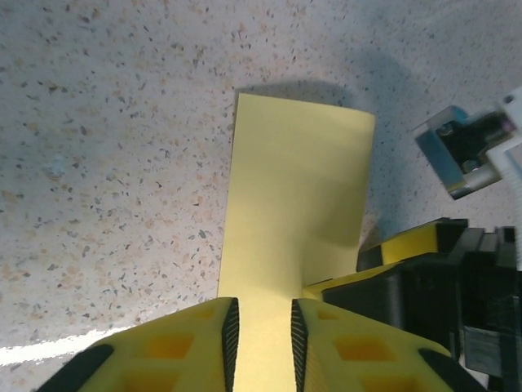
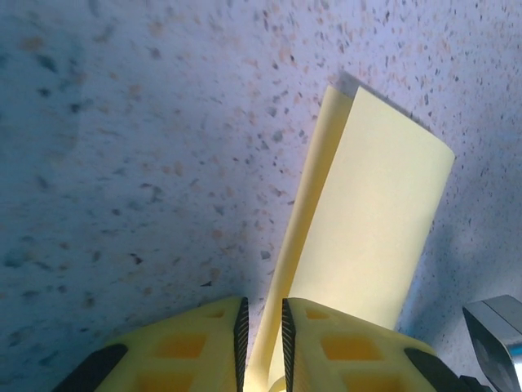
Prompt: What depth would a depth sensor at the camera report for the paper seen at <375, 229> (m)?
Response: The z-distance from the camera to the paper seen at <375, 229> is 0.13 metres.

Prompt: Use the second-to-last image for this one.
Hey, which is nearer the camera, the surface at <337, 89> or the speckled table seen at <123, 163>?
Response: Between the surface at <337, 89> and the speckled table seen at <123, 163>, the one that comes first in depth is the speckled table seen at <123, 163>.

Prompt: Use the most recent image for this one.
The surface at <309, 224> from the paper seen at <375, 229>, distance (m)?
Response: From the surface at <309, 224> to the paper seen at <375, 229> it is 0.04 metres.

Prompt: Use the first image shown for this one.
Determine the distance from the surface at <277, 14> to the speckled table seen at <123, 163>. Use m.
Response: Measured in 3D, the distance from the surface at <277, 14> to the speckled table seen at <123, 163> is 0.12 metres.

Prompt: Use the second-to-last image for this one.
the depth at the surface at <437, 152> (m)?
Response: The depth of the surface at <437, 152> is 0.15 metres.

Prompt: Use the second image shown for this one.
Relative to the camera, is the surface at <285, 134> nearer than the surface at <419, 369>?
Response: no

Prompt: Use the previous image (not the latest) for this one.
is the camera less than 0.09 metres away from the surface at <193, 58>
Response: no

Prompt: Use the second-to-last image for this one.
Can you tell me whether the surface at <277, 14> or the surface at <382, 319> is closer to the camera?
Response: Between the surface at <277, 14> and the surface at <382, 319>, the one more in the foreground is the surface at <382, 319>.

